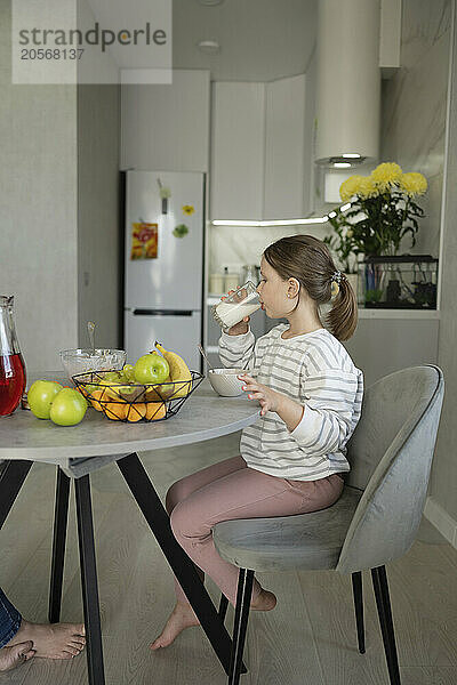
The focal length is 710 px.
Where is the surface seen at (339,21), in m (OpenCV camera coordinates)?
(0.59, -1.71, 3.79)

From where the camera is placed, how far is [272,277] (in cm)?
177

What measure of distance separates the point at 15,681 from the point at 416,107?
302 centimetres

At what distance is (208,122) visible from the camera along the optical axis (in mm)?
5609

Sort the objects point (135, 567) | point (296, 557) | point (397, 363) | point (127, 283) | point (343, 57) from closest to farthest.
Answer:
point (296, 557) < point (135, 567) < point (397, 363) < point (343, 57) < point (127, 283)

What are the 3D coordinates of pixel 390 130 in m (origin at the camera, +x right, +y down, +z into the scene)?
(0.92, -1.21, 4.05)

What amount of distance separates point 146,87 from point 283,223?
152 cm

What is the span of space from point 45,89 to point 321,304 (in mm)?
2886

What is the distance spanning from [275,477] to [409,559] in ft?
3.55

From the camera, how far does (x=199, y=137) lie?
18.4 ft

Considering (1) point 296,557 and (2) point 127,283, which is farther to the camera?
(2) point 127,283

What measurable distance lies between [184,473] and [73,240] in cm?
151

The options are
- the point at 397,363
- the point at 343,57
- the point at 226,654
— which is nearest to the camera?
the point at 226,654

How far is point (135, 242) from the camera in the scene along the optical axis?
5.44 meters

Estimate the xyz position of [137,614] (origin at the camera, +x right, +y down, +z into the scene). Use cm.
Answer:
(-26, 79, 206)

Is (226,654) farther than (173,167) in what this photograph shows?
No

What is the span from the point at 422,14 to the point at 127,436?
3009 millimetres

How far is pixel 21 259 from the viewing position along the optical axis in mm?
4105

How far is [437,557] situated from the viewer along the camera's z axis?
251cm

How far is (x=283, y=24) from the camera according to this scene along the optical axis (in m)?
4.50

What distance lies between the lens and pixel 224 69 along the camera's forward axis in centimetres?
540

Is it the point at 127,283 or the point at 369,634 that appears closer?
the point at 369,634

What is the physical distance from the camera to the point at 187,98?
5586mm
